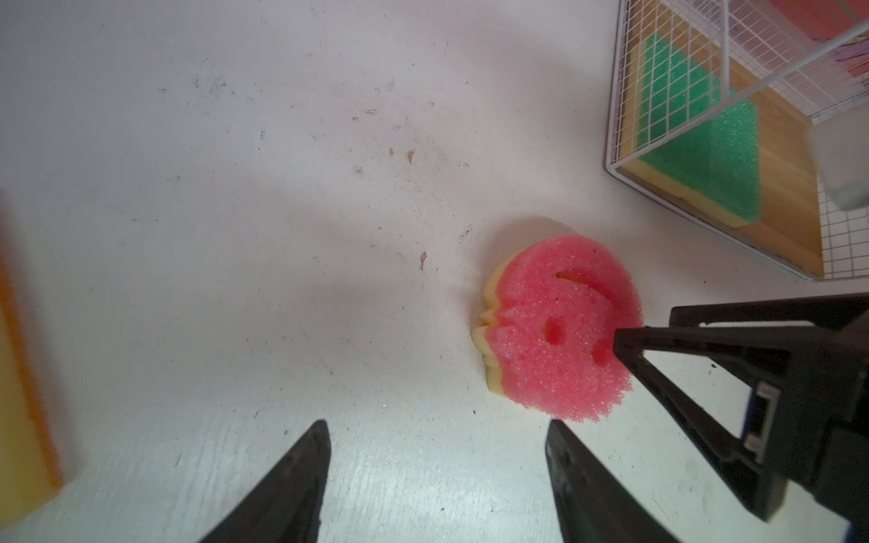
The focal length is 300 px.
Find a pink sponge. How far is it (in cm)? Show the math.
Pixel: (559, 297)
Endpoints: (537, 409), (584, 237)
Size in the image = sqrt((584 - 537)**2 + (409 - 237)**2) = 178 px
Physical size ~ 10.0 cm
Depth = focal length * physical size / size in the image = 300 * 10.0 / 178 = 16.9 cm
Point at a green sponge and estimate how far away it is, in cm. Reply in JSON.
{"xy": [710, 159], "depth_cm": 24.8}
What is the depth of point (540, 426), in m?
0.20
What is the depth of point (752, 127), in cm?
27.7
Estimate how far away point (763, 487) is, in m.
0.12
